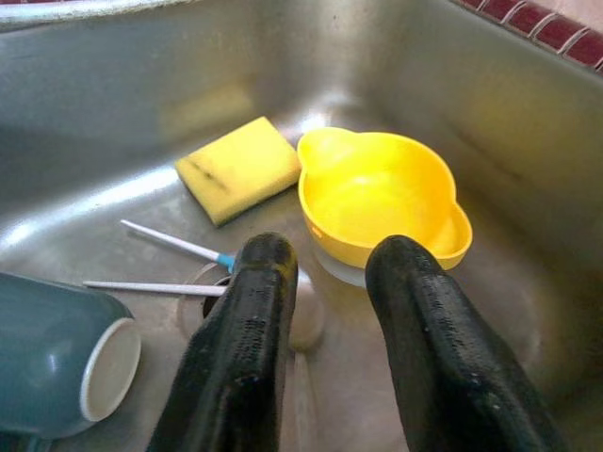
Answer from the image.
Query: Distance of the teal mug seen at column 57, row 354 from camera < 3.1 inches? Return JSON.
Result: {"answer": false}
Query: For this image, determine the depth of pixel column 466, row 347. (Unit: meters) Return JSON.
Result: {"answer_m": 0.06}
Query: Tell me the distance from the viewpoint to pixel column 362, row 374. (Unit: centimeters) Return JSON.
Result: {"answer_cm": 24}
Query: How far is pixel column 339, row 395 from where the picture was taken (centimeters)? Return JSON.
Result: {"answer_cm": 23}
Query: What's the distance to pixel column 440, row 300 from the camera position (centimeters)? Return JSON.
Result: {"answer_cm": 7}
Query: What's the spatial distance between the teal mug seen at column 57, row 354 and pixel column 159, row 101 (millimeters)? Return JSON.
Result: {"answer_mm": 183}
